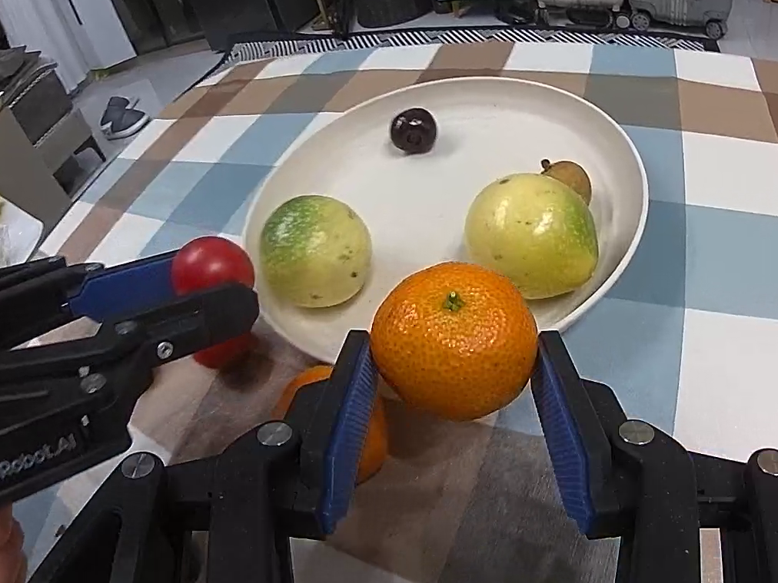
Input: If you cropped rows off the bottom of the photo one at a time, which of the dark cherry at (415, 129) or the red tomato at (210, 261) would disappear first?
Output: The red tomato
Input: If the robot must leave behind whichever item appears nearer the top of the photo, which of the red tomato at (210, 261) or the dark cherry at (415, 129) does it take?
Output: The red tomato
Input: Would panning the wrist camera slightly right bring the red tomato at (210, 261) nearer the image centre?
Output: No
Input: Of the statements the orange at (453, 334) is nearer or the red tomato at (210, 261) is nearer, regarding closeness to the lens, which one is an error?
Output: The red tomato is nearer
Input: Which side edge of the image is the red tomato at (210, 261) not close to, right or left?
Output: Right
